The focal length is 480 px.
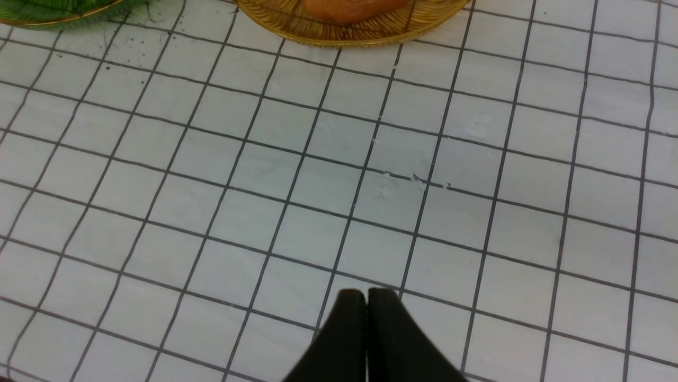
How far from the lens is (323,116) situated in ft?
1.22

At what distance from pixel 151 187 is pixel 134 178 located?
17mm

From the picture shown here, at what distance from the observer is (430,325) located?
31.3 centimetres

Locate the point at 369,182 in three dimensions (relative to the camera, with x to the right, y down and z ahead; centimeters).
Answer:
(1.5, -1.2, 35.1)

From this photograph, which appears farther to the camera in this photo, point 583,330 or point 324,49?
point 324,49

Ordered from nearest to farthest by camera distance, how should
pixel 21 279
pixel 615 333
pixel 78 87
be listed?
pixel 615 333 → pixel 21 279 → pixel 78 87

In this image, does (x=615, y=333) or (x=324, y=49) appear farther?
(x=324, y=49)

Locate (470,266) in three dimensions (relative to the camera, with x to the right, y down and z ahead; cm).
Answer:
(8.2, 4.5, 32.4)

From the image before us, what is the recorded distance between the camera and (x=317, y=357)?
8.4 centimetres

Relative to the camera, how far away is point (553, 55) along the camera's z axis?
378mm

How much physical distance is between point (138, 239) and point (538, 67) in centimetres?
32.8

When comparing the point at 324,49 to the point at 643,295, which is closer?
the point at 643,295

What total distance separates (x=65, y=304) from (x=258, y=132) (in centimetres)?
18.2

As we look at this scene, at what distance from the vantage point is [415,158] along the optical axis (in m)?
0.35

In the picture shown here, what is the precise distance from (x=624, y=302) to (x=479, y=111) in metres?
0.16

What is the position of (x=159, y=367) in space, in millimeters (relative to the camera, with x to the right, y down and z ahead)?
(-125, 111, 318)

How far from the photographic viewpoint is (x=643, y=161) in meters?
0.34

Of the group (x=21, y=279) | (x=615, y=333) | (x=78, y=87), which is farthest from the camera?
(x=78, y=87)

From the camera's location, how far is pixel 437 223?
0.34 metres

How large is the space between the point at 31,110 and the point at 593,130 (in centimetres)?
44.1

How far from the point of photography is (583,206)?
33.3cm

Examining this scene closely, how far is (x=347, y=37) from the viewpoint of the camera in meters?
0.39

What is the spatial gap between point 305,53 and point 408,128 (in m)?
0.11
